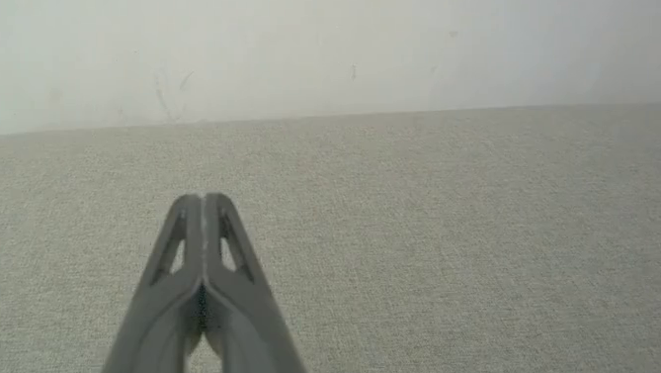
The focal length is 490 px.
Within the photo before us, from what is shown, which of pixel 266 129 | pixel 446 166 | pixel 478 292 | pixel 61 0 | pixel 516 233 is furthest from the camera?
pixel 61 0

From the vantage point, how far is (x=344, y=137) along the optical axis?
1.498 ft

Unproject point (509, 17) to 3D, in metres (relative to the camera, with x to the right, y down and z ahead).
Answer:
(0.225, -0.217, 0.662)

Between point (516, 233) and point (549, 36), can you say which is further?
point (549, 36)

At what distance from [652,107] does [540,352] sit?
0.379 metres

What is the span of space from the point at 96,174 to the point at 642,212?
0.412 meters

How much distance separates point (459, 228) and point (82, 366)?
24.8 cm

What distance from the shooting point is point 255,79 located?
0.642m

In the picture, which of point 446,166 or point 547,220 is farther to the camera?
point 446,166

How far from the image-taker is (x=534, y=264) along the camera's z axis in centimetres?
32.8

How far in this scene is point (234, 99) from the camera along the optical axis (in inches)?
25.66

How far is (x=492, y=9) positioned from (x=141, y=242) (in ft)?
1.764

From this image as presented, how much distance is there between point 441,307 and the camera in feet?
0.966

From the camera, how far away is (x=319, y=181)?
1.280 ft

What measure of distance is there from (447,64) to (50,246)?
1.801 feet

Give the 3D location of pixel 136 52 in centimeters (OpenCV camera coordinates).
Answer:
(-25.0, -17.2, 58.6)

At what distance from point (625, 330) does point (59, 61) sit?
621mm

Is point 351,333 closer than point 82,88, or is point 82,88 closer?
point 351,333

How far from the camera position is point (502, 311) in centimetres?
29.7

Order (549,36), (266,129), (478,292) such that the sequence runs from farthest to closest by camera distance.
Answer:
(549,36) → (266,129) → (478,292)

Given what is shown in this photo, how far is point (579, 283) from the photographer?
0.318 m

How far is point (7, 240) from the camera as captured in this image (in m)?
0.320

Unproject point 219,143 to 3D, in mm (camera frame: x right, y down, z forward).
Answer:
(-103, -38, 444)
